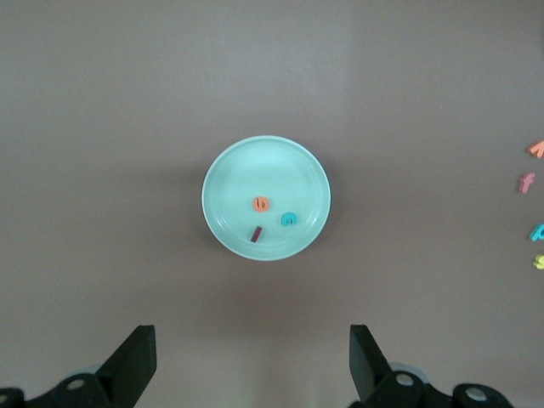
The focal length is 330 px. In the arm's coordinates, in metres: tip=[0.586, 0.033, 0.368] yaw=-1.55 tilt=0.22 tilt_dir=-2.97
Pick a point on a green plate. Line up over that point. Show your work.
Green plate: pixel (273, 167)
Where the gripper would land: (259, 176)
Offset right in the image ≈ 0.022 m
Offset up in the image ≈ 0.014 m
Image right, in the arm's axes = (cos(yaw), sin(yaw)) = (cos(-1.55), sin(-1.55)) = (0.021, -1.000)
Image up, in the arm's axes = (-sin(yaw), cos(yaw)) = (1.000, 0.021)
Move = offset right × image right + offset up × image up = 0.022 × (0.021, -1.000) + 0.014 × (1.000, 0.021) = (0.014, -0.022) m
Goal = tip + move = (0.586, 0.033) + (0.014, -0.022) = (0.600, 0.011) m
Length of the move = √(0.014² + (-0.022)²) = 0.026 m
Lined up already (within 0.02 m)? 0.026 ≥ 0.02, so no
